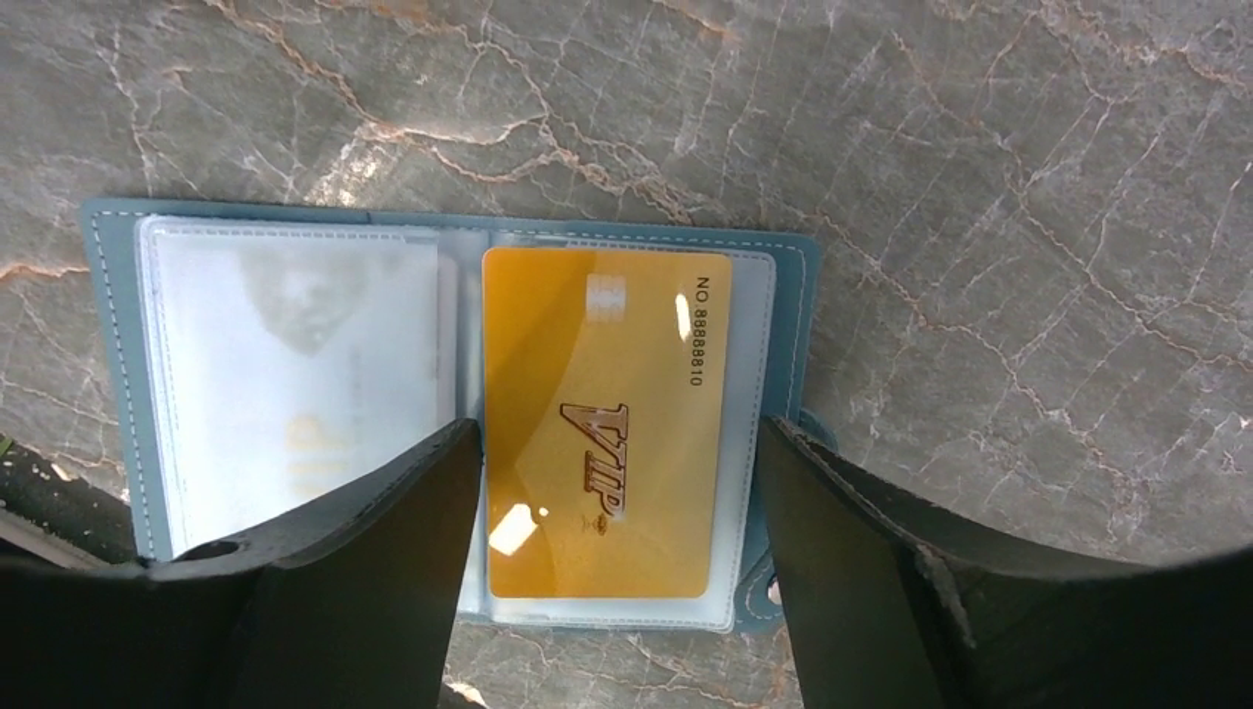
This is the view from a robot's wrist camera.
What does the orange VIP card at (x=602, y=318) measure across, in inches? Return JSON.
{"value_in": 2}
